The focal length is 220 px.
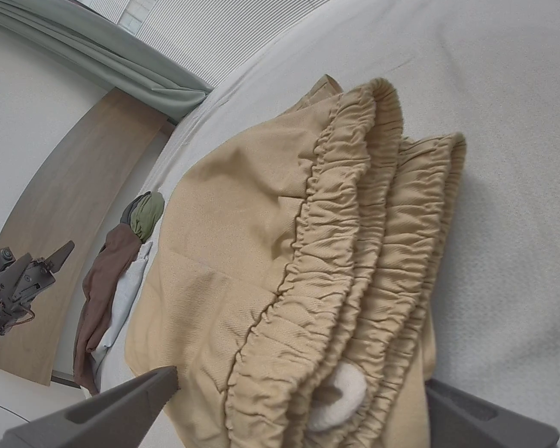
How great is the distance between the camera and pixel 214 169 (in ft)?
0.517

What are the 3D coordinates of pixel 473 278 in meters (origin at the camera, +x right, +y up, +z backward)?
(0.068, -0.017, -0.061)

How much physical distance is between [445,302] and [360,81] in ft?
0.613

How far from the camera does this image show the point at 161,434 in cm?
12.1

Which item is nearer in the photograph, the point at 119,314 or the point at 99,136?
the point at 119,314

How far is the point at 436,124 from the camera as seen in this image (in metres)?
0.102

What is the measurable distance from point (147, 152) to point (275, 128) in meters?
1.255

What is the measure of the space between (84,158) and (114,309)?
2.976 ft

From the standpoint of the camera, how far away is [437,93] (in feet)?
0.366

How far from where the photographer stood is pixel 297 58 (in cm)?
35.0

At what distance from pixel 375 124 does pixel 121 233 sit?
0.589 m

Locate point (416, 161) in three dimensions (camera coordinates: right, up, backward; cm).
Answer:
(5.3, 2.6, -7.9)

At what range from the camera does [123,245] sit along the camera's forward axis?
46.1cm

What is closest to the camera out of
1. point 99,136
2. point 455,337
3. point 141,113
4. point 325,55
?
point 455,337

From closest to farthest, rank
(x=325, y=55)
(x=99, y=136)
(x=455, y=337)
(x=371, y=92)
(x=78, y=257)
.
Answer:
(x=455, y=337) < (x=371, y=92) < (x=325, y=55) < (x=78, y=257) < (x=99, y=136)

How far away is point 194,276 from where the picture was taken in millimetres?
110

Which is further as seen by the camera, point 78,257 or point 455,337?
point 78,257

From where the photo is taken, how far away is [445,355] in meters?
0.055

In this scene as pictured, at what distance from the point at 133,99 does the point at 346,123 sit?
1.502m

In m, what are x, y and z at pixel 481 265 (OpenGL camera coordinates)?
(0.071, -0.012, -0.061)

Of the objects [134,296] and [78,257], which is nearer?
[134,296]

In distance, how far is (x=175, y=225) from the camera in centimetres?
15.1

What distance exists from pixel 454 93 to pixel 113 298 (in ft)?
1.802
